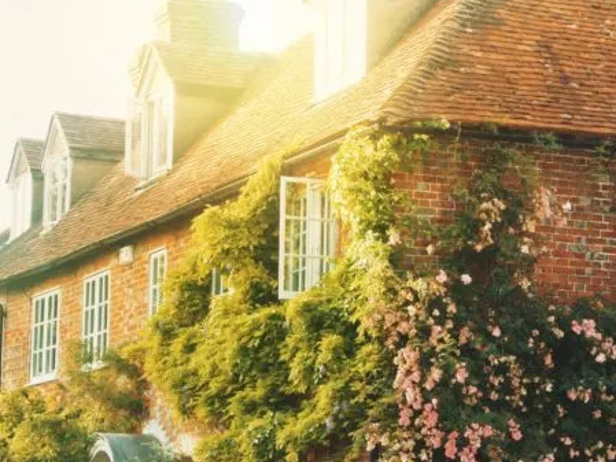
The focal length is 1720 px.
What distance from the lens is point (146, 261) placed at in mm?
23171

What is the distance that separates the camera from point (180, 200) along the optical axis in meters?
22.2

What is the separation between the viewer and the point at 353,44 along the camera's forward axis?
20417 mm

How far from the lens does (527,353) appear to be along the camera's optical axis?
16705mm

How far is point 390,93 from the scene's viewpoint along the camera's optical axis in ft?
57.7

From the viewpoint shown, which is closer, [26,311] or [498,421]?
[498,421]

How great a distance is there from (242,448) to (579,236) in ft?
13.8

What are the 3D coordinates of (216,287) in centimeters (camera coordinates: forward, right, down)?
(2057, -110, 67)

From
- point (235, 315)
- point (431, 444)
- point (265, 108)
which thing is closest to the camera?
point (431, 444)

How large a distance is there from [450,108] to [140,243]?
23.7 ft

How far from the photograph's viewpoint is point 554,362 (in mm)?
17043

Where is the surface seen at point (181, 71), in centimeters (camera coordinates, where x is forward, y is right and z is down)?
(2575, -188, -237)

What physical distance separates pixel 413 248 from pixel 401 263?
20 cm

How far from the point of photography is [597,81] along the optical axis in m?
18.9

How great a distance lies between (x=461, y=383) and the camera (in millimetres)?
16334

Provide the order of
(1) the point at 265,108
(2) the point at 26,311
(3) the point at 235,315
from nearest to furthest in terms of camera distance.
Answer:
(3) the point at 235,315
(1) the point at 265,108
(2) the point at 26,311

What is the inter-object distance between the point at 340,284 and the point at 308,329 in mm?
577

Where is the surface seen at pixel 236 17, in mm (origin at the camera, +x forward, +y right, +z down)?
(28845, -1190, -3565)

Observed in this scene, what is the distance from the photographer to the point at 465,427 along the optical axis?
1608 cm

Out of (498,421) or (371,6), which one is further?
(371,6)

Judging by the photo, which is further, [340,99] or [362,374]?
[340,99]

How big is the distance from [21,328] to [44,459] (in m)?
5.81

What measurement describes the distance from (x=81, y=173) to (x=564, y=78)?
13112 mm
